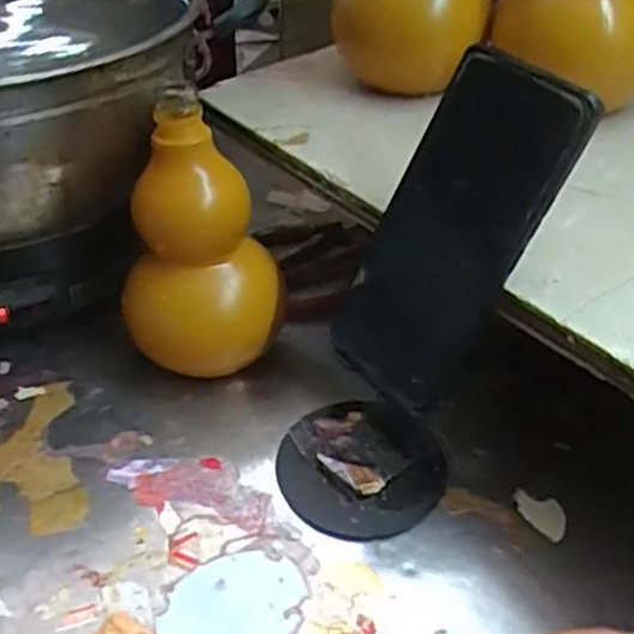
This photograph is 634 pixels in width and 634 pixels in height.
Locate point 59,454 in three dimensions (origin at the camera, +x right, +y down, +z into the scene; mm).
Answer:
(-146, 78, 454)

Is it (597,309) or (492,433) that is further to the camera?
(492,433)

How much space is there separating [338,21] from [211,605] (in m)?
0.360

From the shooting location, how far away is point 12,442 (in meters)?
0.468

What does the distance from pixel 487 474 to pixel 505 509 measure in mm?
24

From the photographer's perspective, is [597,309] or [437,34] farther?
[437,34]

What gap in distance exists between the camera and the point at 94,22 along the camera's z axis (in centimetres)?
59.4

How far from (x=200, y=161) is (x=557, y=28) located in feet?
0.730

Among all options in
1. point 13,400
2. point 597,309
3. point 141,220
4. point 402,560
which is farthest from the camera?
point 13,400

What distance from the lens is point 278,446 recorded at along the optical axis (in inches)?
17.89

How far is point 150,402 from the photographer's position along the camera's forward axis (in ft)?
1.612

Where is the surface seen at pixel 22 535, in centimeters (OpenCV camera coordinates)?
(-15.3, 11.4, 41.7)

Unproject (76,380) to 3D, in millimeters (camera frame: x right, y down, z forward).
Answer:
(-152, 40, 507)

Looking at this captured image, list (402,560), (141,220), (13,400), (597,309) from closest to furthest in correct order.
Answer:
(597,309) → (402,560) → (141,220) → (13,400)

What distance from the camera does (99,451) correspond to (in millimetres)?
458

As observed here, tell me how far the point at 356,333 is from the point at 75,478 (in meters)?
0.175

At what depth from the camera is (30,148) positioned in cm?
44.0

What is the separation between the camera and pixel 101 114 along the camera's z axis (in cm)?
44.4

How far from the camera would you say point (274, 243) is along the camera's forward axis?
64.3 centimetres

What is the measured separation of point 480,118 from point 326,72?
223 mm

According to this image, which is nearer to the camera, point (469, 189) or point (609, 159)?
point (469, 189)

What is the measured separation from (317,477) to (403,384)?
0.084 meters

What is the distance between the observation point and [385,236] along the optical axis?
0.404 metres
